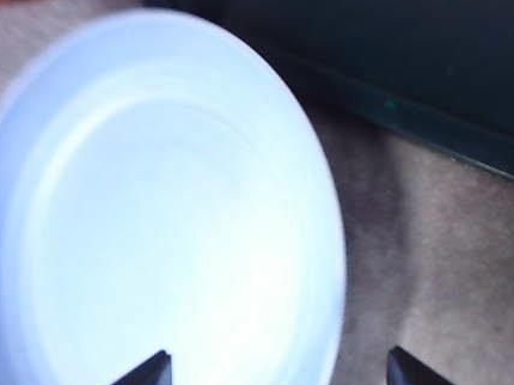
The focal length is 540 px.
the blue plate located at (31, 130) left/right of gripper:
left
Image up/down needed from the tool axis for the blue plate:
up
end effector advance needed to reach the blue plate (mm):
133
